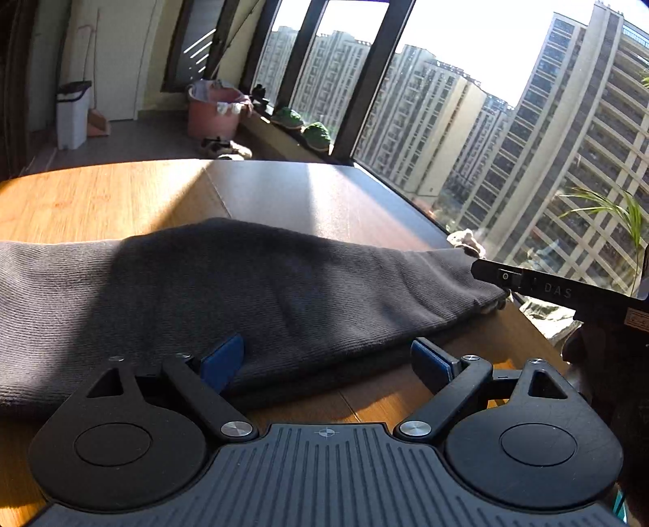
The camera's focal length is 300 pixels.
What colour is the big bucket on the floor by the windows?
pink

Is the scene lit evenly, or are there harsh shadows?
It's uneven, with strong sunlight from the windows and harsh shadows across the table.

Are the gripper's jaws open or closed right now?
open

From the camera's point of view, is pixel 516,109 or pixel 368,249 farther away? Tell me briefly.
When pixel 368,249 and pixel 516,109 are compared by camera distance, the farther is pixel 516,109.

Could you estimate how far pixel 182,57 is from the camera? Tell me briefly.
The camera sees pixel 182,57 at a depth of 177.7 centimetres.

